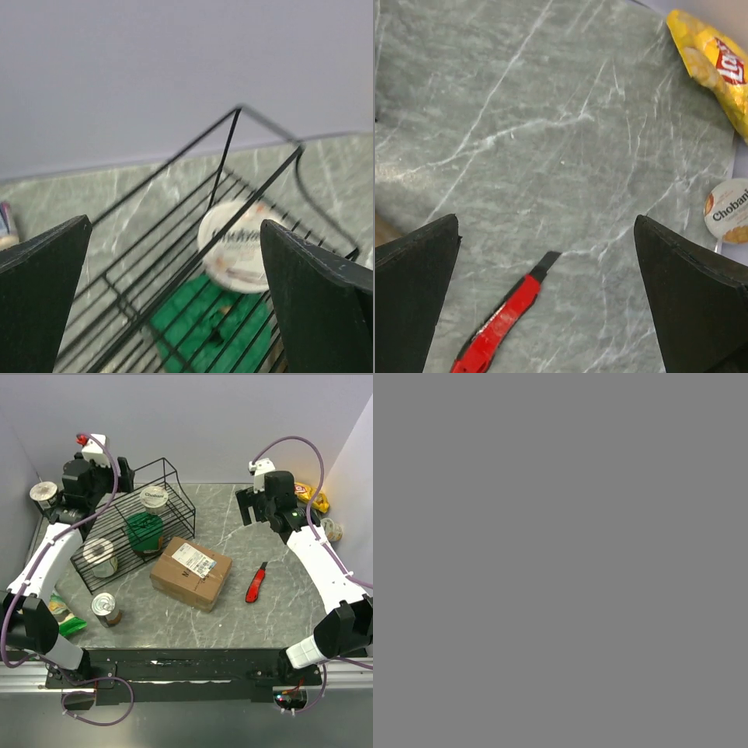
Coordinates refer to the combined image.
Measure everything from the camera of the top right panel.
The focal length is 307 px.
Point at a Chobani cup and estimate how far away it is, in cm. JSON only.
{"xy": [739, 210], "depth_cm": 43.0}
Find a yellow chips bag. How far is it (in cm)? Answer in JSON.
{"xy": [721, 74], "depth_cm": 41.7}
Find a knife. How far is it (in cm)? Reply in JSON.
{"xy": [506, 316], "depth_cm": 36.5}
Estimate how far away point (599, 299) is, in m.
0.416
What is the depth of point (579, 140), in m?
0.430
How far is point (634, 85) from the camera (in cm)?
45.9
